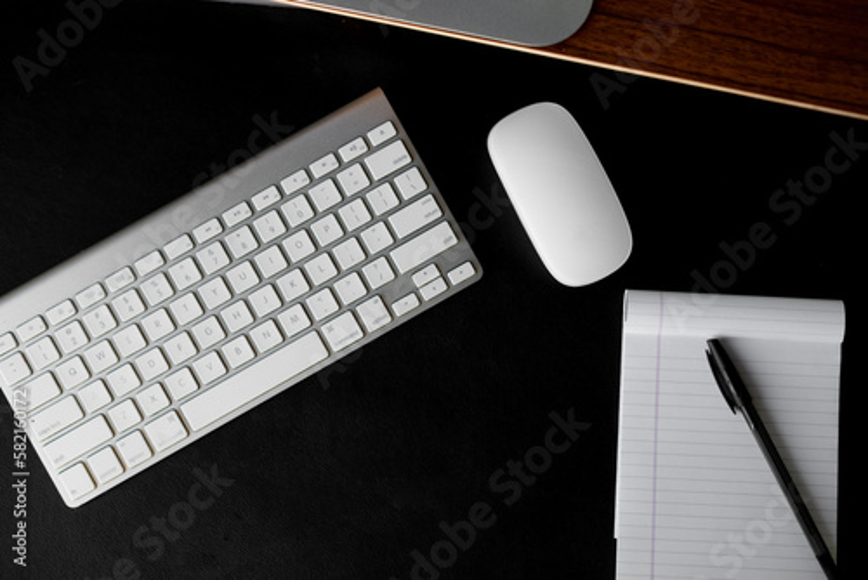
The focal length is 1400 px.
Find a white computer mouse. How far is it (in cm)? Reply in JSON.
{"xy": [561, 193], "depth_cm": 81.5}
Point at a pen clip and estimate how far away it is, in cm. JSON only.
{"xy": [721, 375], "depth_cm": 83.4}
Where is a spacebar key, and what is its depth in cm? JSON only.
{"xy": [254, 381], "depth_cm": 82.6}
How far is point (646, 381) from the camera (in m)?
0.84
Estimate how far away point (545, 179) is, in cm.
81.7
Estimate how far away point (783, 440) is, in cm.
83.9
